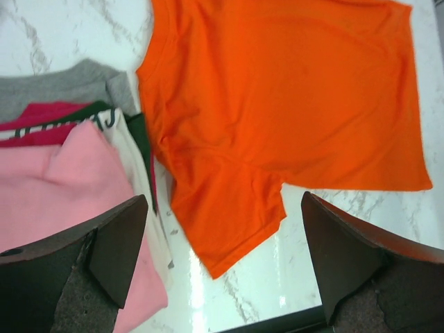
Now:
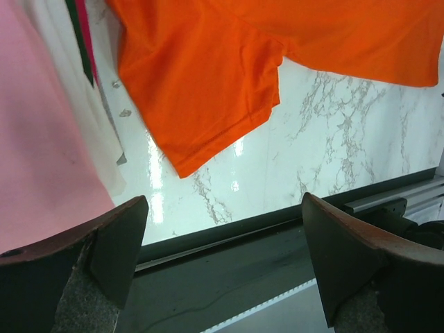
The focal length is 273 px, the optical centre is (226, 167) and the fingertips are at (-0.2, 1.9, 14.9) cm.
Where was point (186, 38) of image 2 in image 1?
[213, 181]
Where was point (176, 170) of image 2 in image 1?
[210, 273]
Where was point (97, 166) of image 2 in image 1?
[156, 268]
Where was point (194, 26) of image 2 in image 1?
[218, 173]
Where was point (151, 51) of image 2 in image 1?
[191, 191]
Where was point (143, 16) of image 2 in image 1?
[186, 172]
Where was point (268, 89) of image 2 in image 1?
[275, 207]
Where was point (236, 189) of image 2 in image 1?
[260, 290]
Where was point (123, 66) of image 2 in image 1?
[174, 202]
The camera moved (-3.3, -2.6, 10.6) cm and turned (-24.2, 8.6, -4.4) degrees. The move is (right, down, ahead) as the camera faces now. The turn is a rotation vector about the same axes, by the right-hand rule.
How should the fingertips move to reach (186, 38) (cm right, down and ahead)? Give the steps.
Same point in image 1: (213, 181)
Lens distortion: small
Corrected for the turn = (213, 181) rotated by (24.2, -8.6, 4.4) degrees = (172, 57)
Shift in y = 57 - 38 = 19 px
Pixels from centre = 57 - 167 = -110 px
Depth = (focal length * move down - pixels from centre * move ahead) / shift = (273 * (-2.6) - (-110) * 10.6) / 19 = (-709.8 - (-1166)) / 19 = 456.2 / 19 = 24.0 cm
Right of the camera ~ -3.6 cm
Down from the camera ~ -11.5 cm
Offset = (right, down, depth) - fingertips = (-3.6, -11.5, 24.0) - (-0.2, 1.9, 14.9) = (-3.4, -13.4, 9.1) cm
Would the fingertips close on that exact spot? no
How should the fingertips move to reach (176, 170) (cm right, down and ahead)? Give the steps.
Same point in image 1: (210, 273)
Lens distortion: small
Corrected for the turn = (210, 273) rotated by (24.2, -8.6, 4.4) degrees = (167, 151)
Shift in y = 151 - 170 = -19 px
Pixels from centre = 151 - 167 = -16 px
Depth = (focal length * move down - pixels from centre * move ahead) / shift = (273 * (-2.6) - (-16) * 10.6) / (-19) = (-709.8 - (-169.6)) / (-19) = -540.2 / (-19) = 28.4 cm
Right of the camera = (x - centre x) * depth / focal length = (176 - 226) * 28.4 / 273 = -5.2 cm
Down from the camera = (y - centre y) * depth / focal length = (170 - 167) * 28.4 / 273 = 0.3 cm
Offset = (right, down, depth) - fingertips = (-5.2, 0.3, 28.4) - (-0.2, 1.9, 14.9) = (-5.0, -1.6, 13.5) cm
Would the fingertips close on that exact spot? no
